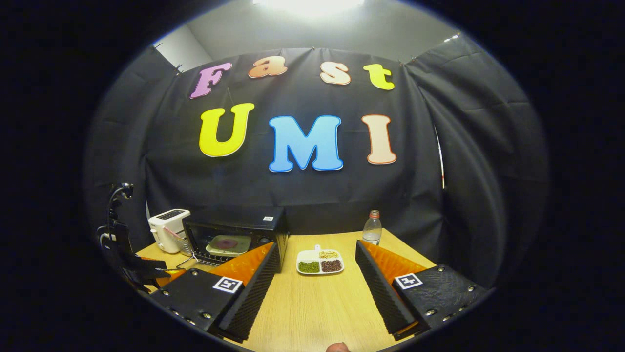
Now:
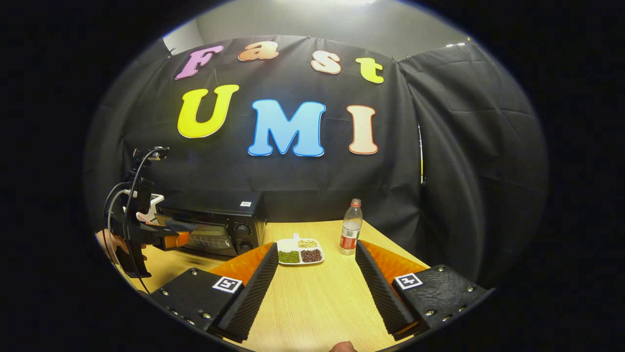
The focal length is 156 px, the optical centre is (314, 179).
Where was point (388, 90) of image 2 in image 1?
[400, 95]
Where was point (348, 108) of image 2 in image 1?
[363, 119]
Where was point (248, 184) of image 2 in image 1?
[271, 199]
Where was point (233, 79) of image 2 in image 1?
[247, 97]
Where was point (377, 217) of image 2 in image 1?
[399, 226]
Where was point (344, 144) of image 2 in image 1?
[363, 155]
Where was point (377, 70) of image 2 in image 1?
[386, 76]
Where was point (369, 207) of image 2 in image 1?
[391, 216]
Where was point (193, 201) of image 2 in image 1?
[218, 216]
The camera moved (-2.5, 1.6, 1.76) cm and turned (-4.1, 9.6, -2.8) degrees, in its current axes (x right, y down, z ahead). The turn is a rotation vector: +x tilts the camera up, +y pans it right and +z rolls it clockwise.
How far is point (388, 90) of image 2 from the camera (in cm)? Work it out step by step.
Match in image 1: (400, 95)
Lens distortion: too large to triangulate
Estimated depth ≈ 70.6 cm
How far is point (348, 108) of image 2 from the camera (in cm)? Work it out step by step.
Match in image 1: (363, 119)
Lens distortion: too large to triangulate
Estimated depth ≈ 66.3 cm
